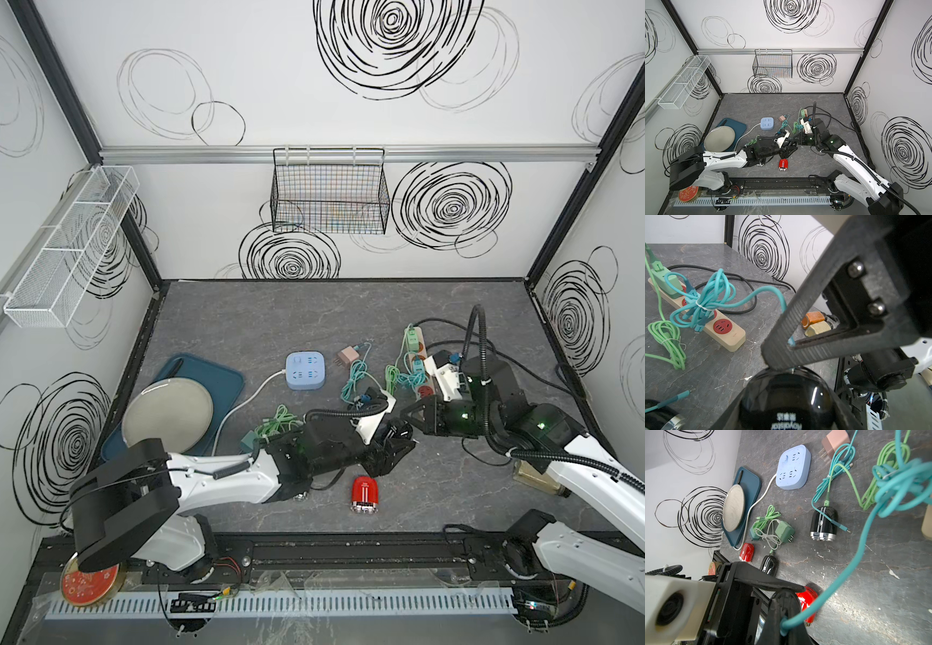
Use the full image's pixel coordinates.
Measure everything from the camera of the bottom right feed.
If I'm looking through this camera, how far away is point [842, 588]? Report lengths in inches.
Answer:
Looks like 10 inches.
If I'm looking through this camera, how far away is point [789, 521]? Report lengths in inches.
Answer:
Looks like 14 inches.
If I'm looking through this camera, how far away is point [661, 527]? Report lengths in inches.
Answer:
Looks like 20 inches.
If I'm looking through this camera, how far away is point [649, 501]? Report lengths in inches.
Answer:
Looks like 19 inches.
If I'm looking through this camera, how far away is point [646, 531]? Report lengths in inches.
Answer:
Looks like 19 inches.
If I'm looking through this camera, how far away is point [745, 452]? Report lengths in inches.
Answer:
Looks like 22 inches.
